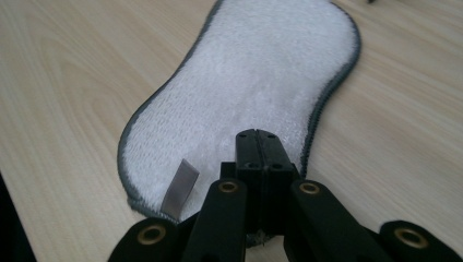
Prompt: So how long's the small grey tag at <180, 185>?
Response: ~2.6 centimetres

